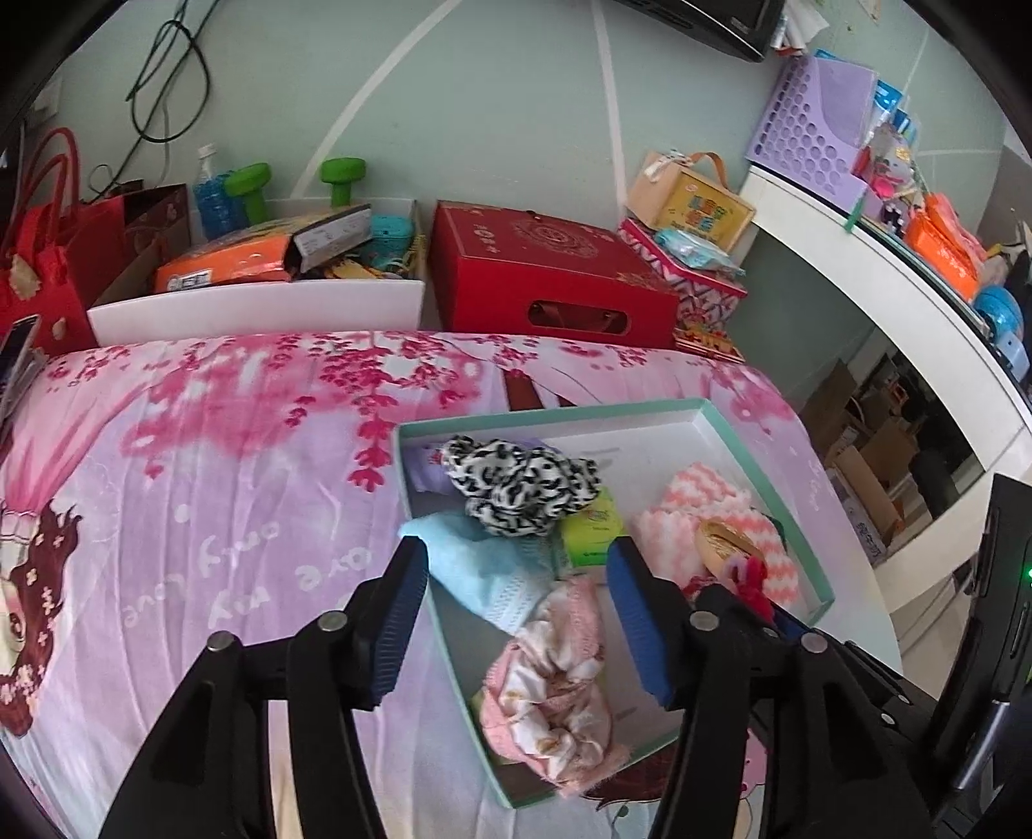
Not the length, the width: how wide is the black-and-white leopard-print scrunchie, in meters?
0.046
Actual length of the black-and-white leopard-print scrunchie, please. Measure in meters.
0.074
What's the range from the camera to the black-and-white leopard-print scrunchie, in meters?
0.187
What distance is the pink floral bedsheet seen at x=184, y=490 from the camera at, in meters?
0.200
